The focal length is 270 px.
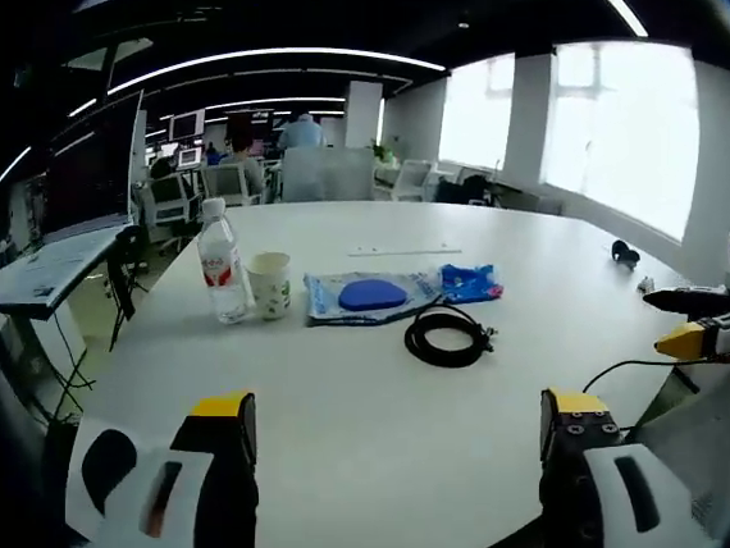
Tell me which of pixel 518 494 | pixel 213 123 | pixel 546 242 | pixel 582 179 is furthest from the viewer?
pixel 213 123

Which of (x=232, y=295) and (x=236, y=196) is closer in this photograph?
(x=232, y=295)

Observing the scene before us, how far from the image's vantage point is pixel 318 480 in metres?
0.180

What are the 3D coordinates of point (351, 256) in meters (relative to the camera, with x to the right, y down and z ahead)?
(-0.030, -0.038, 0.603)

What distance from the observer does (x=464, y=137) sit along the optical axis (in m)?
3.668

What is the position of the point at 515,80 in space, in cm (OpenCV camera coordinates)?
(180.4, -247.3, 236.4)

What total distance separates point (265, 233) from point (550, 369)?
2.417 feet

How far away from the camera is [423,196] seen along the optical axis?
2.859m

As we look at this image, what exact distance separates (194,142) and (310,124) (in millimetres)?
1661

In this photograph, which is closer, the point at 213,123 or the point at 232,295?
the point at 232,295

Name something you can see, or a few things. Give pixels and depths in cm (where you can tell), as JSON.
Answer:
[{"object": "clear water bottle", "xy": [220, 264]}, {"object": "paper cup", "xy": [269, 286], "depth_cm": 35.3}, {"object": "broad white round worktop", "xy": [377, 388], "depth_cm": 28.1}, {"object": "crumpled blue packet", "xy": [471, 281], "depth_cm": 48.8}, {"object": "black coiled cable", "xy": [447, 337]}]

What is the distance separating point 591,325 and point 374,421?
0.444 meters

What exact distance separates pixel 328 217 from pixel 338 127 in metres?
5.585

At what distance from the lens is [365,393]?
274 millimetres

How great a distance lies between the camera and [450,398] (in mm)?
265

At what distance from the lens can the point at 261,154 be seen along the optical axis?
3.113 m

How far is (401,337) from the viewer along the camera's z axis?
0.363 metres

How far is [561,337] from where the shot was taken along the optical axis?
0.353 metres
